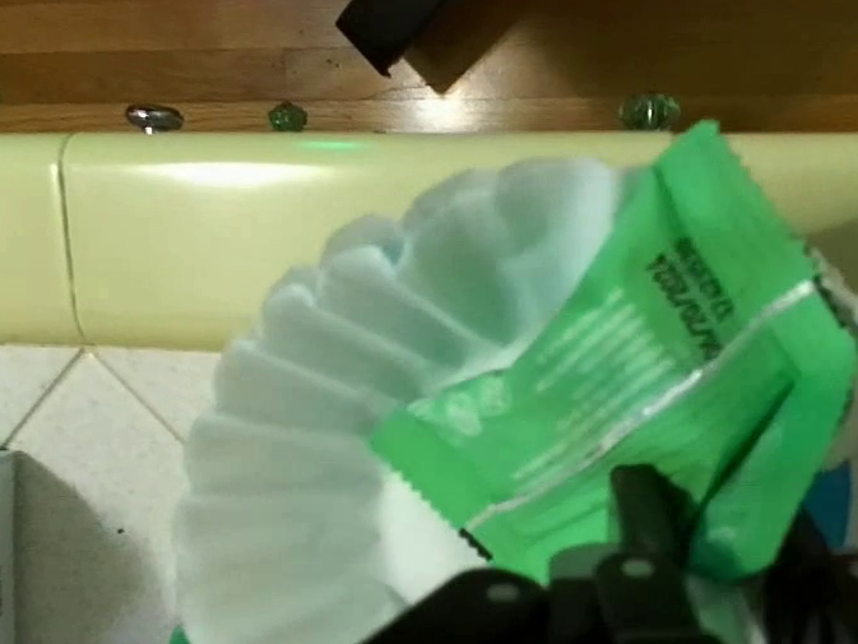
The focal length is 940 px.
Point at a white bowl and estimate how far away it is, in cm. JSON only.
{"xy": [276, 509], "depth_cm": 19.3}
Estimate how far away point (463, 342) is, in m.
0.179
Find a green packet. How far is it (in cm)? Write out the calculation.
Position in the image: (643, 366)
Edges: (563, 307), (786, 534)
Size in the image = √((786 − 563)² + (534 − 307)²) = 318 px
Physical size ≈ 5.3 cm
Distance from the camera = focal length × physical size ÷ size in the image = 940 × 5.3 ÷ 318 = 15.7 cm
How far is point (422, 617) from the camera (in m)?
0.115
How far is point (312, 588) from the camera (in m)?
0.198
